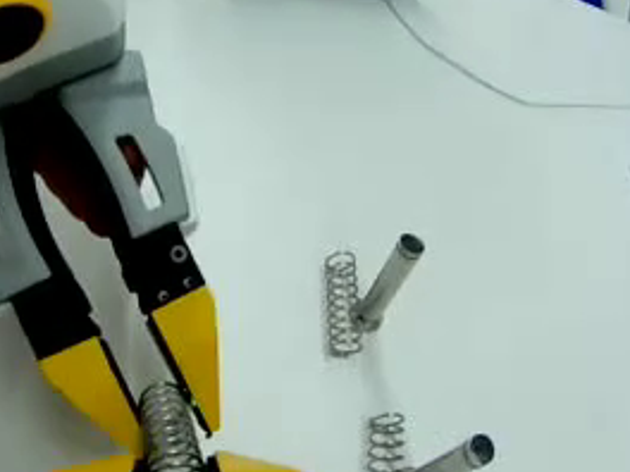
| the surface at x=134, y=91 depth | 15.6 cm |
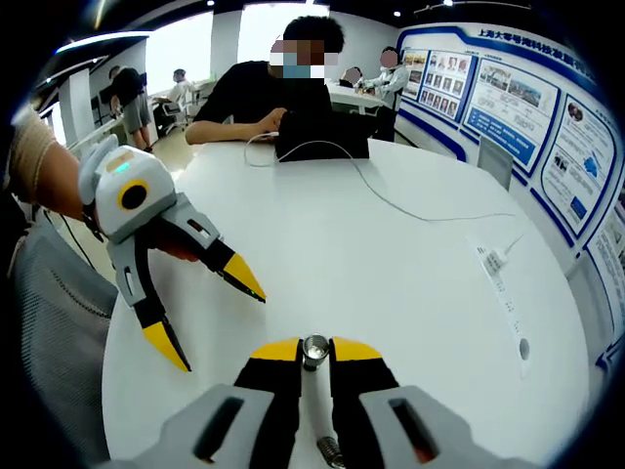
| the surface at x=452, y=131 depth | 200.6 cm |
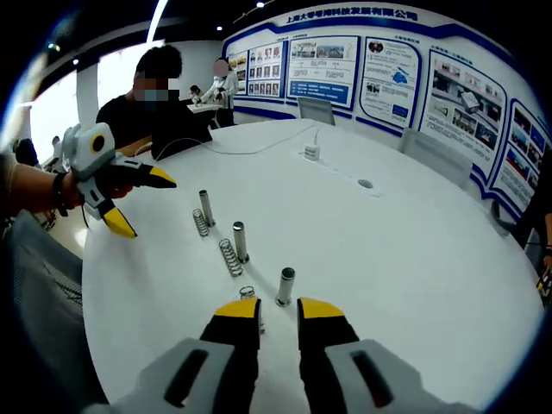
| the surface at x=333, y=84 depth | 184.1 cm |
